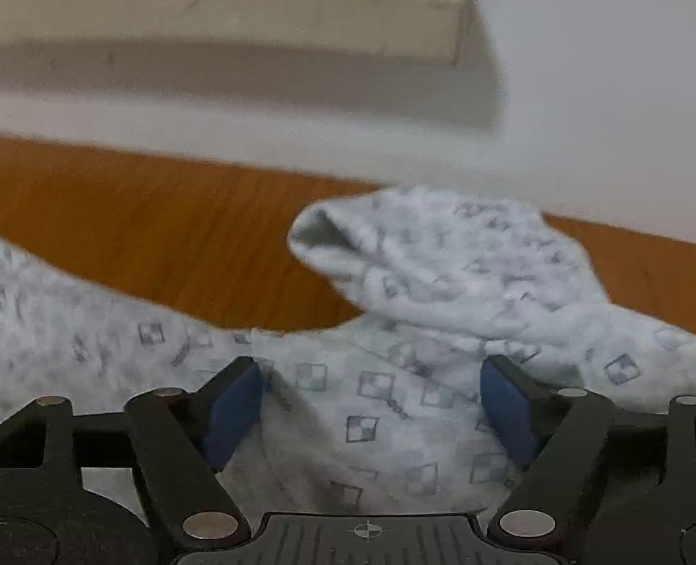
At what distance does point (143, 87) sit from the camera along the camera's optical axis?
27.2 centimetres

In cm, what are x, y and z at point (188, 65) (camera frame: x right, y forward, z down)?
(-8.5, 25.7, -11.2)

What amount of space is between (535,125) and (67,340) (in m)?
0.221

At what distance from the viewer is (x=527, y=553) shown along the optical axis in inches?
2.11

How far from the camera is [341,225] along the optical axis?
0.173m

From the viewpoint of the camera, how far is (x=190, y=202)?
0.268 meters

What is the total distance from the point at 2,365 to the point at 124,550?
6.00 inches

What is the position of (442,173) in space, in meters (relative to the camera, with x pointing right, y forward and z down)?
(0.048, 0.267, -0.055)

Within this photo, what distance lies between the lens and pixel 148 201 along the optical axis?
0.267 metres

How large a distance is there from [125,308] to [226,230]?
0.080m

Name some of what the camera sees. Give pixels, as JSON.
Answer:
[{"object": "sleeve", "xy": [453, 263]}]

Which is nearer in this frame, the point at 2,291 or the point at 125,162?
the point at 2,291

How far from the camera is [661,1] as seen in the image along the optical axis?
0.584 feet

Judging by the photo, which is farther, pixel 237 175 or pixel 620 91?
pixel 237 175

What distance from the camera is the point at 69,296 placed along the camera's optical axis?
0.616 ft

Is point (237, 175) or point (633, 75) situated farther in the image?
point (237, 175)

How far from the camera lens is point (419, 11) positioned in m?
0.180

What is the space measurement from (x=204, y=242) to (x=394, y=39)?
0.126 meters
